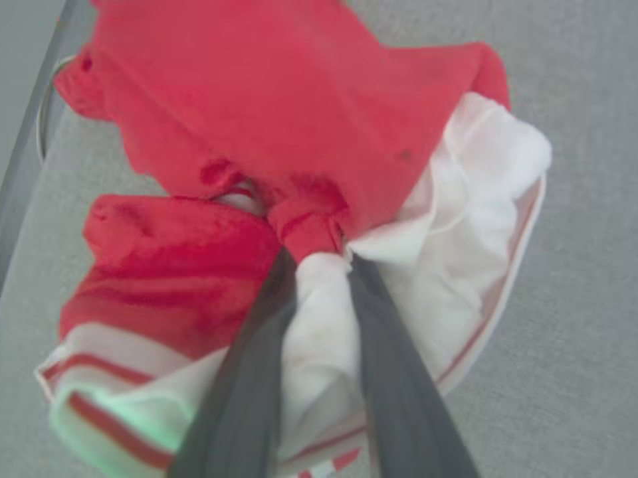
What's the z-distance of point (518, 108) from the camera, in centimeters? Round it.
approximately 16 centimeters
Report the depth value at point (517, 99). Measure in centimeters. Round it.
approximately 16 centimeters
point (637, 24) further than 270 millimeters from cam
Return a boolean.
false
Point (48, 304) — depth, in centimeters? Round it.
approximately 18 centimeters
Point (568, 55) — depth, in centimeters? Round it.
approximately 16 centimeters
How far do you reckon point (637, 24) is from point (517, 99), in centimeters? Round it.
approximately 9 centimeters
